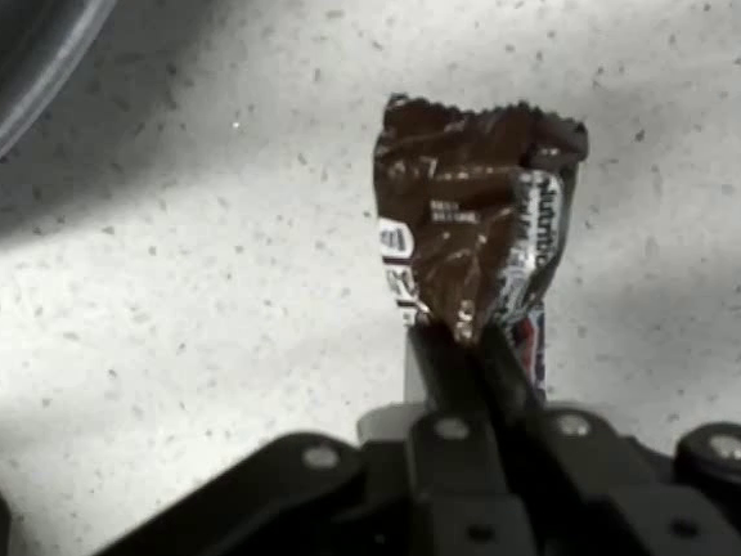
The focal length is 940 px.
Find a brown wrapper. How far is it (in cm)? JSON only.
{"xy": [476, 166], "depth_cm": 15.0}
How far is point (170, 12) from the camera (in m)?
0.205
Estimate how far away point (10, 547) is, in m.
0.280
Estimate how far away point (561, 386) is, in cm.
24.7
